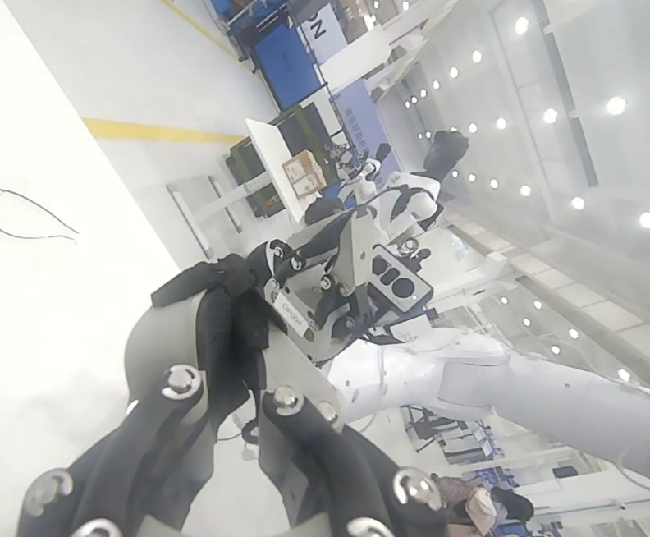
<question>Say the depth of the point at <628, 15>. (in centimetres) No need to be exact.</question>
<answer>Roughly 496 centimetres from the viewpoint.</answer>
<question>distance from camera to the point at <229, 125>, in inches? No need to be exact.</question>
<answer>It's 144 inches away.</answer>
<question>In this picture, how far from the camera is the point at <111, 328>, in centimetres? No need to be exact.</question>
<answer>About 39 centimetres.</answer>
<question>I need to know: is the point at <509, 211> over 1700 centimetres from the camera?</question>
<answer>nope</answer>
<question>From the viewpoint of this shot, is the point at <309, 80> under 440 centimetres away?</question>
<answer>nope</answer>
